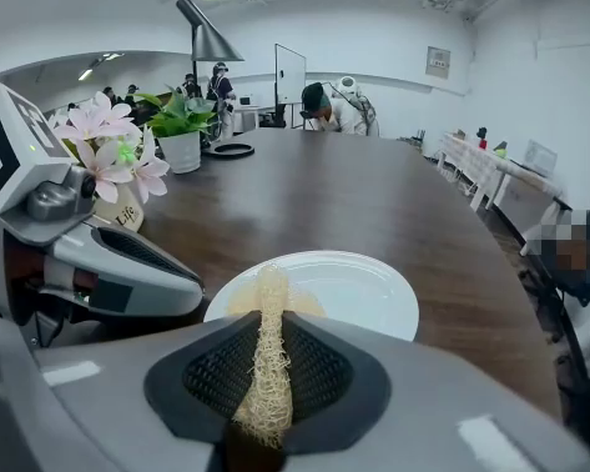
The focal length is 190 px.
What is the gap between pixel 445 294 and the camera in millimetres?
169

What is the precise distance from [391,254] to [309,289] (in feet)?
0.370

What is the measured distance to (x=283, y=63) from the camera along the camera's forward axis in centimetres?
227.2

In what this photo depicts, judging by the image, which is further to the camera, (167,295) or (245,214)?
(245,214)

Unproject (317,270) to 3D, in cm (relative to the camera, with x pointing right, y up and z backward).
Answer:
(2.2, -3.3, -18.3)

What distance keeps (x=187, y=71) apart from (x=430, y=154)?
18.633 ft

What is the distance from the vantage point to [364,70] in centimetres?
275.7

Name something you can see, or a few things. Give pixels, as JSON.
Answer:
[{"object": "tan loofah scrubber", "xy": [270, 344]}]

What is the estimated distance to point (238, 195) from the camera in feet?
1.044

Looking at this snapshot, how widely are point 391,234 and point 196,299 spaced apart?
9.41 inches

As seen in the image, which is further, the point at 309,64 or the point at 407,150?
the point at 309,64

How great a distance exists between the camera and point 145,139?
0.555 ft

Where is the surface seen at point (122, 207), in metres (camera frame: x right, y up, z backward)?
(-0.227, 0.035, -0.190)

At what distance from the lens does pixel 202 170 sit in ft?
1.377

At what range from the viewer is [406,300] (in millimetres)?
153

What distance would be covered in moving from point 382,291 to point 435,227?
0.179 meters

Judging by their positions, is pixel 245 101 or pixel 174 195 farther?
pixel 245 101

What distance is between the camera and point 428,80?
8.114 ft
